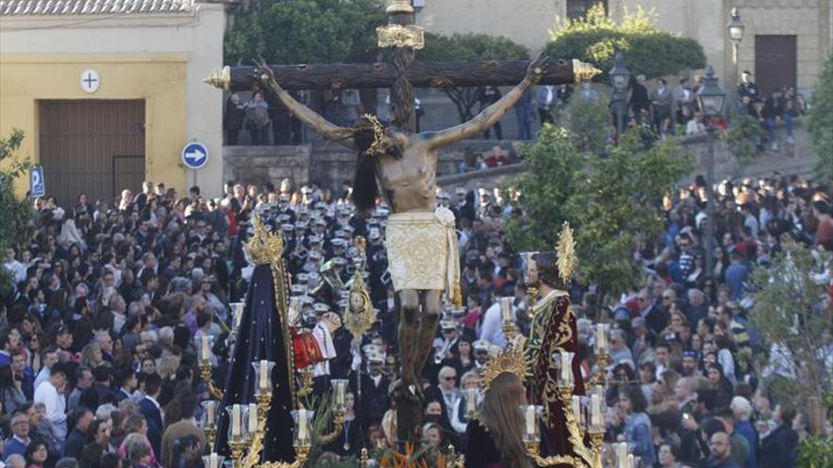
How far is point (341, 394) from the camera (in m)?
13.516
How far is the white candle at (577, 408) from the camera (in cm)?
1288.3
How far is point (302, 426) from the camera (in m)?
12.195
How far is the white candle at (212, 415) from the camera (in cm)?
1366.4
